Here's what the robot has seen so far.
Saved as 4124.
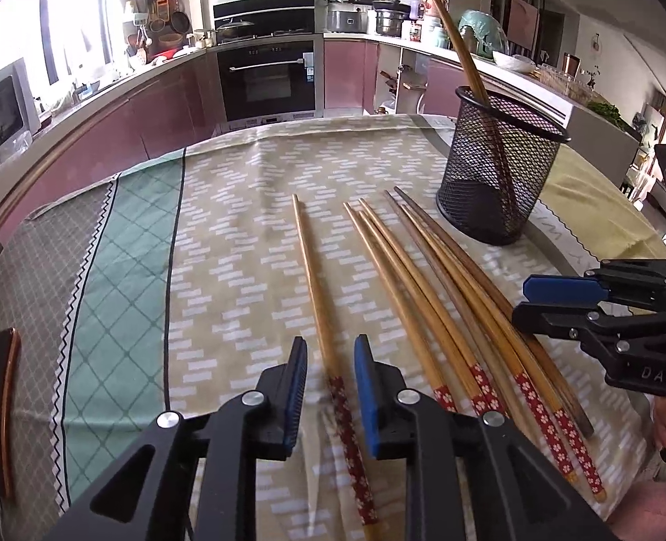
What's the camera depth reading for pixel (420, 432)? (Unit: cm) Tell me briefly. Roughly 6.2 cm from the viewpoint.
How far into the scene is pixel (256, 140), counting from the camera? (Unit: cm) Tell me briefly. About 26.0 cm from the camera.
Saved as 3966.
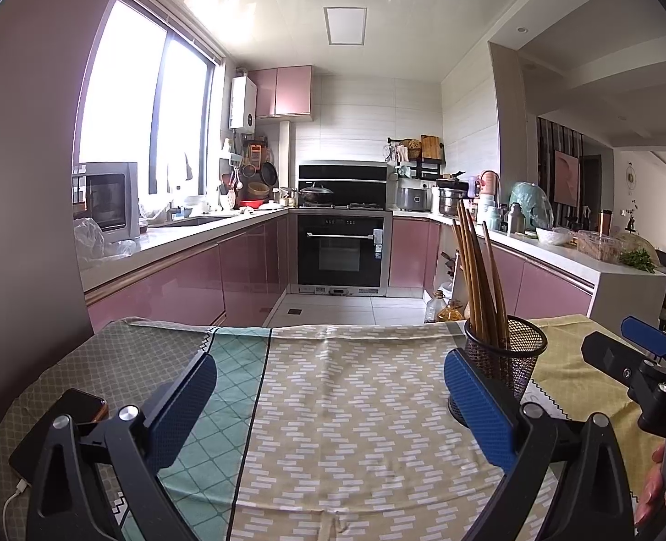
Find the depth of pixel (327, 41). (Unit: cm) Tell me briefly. It's 178.7 cm away.
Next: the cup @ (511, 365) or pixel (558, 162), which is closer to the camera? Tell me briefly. Closer: the cup @ (511, 365)
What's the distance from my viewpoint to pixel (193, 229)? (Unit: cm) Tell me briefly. The camera is 101.0 cm from pixel (193, 229).
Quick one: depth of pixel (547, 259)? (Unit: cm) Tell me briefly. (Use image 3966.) Approximately 77.2 cm.
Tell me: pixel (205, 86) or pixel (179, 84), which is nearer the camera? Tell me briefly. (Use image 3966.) Should be pixel (179, 84).
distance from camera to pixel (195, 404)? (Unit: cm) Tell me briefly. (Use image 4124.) Looks like 11.3 cm.
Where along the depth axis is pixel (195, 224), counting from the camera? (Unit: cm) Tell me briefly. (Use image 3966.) I'd estimate 154.8 cm.
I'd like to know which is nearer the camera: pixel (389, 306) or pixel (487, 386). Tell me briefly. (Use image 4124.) Pixel (487, 386) is closer.
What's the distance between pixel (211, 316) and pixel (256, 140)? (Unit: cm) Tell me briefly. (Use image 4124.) Roughly 19.5 cm in a straight line.
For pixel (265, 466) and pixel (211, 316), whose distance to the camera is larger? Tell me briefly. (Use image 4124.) Pixel (211, 316) lies farther out.
